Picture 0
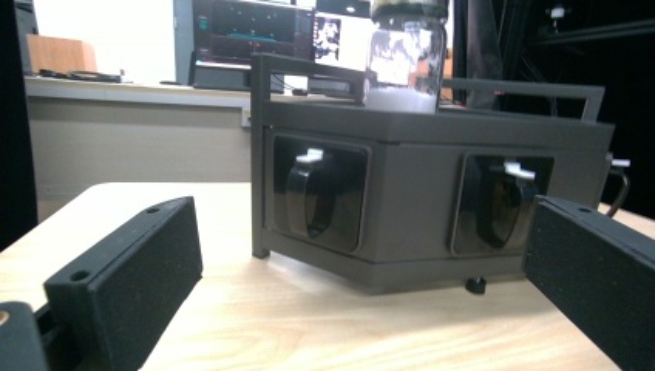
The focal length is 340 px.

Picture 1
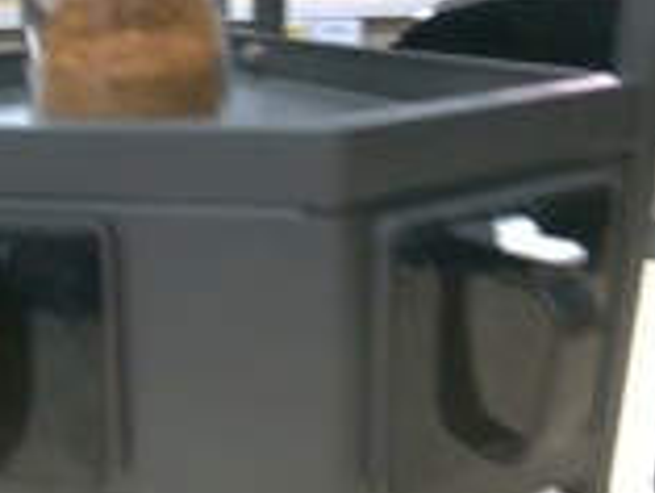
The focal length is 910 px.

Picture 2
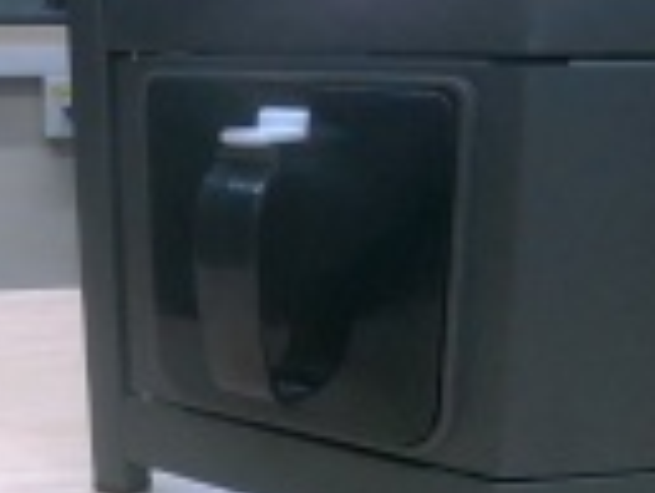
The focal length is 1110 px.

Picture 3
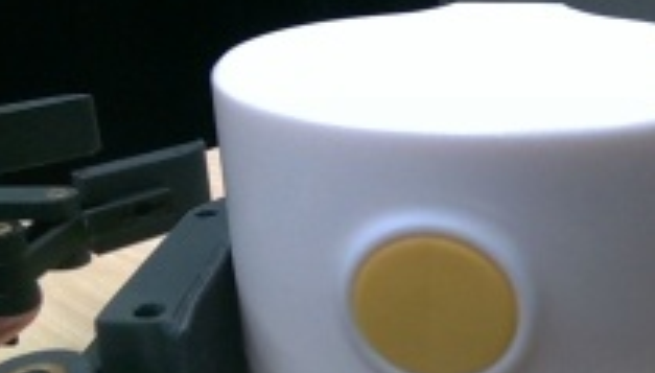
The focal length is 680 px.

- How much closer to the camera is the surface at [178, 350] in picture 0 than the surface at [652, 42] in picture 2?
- 2.7 cm
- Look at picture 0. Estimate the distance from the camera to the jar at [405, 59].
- roughly 22.2 cm
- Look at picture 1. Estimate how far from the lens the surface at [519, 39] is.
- roughly 98.6 cm
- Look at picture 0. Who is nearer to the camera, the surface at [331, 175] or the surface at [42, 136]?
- the surface at [331, 175]
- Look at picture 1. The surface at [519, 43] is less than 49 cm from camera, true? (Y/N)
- N
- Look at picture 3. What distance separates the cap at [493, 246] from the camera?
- roughly 5.8 cm
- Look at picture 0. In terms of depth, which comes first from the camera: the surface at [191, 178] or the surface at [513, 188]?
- the surface at [513, 188]
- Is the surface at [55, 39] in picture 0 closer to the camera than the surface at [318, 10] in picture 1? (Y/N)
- N
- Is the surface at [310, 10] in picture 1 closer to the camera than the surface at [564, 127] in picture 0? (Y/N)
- N
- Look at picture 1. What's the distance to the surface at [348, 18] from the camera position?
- roughly 162.0 cm
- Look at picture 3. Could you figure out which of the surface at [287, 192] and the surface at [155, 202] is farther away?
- the surface at [155, 202]
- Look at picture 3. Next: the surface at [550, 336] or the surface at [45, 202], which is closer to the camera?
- the surface at [550, 336]
